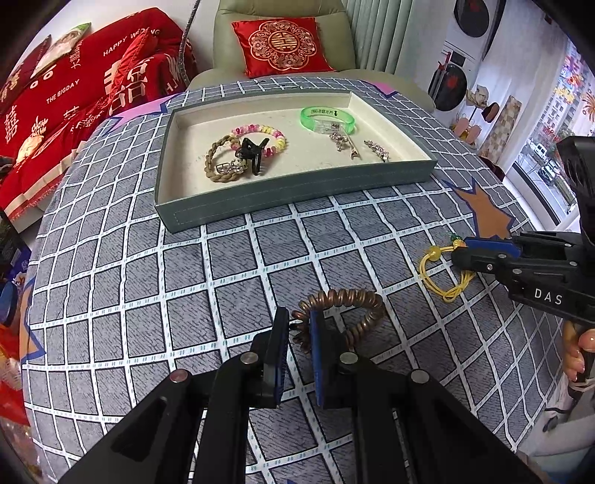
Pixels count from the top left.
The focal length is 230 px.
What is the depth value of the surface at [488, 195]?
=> 259 millimeters
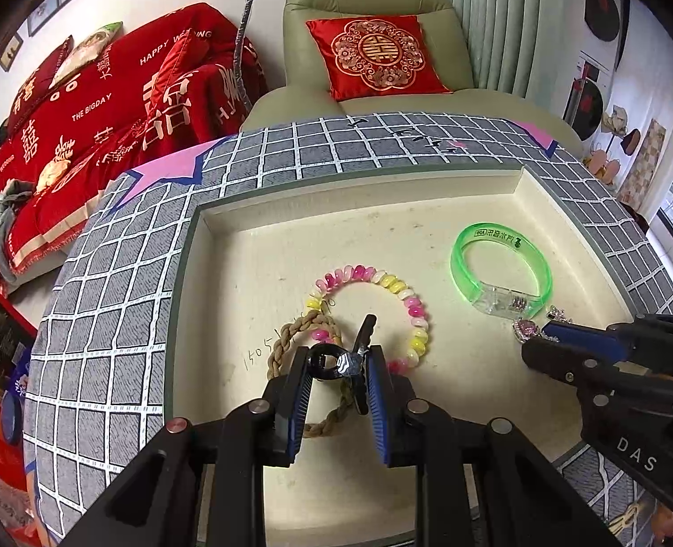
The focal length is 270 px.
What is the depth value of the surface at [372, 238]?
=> 190 millimeters
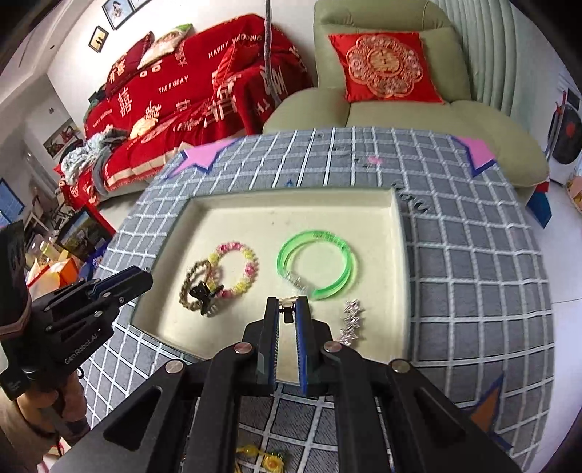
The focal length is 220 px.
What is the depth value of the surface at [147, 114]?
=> 1315 millimeters
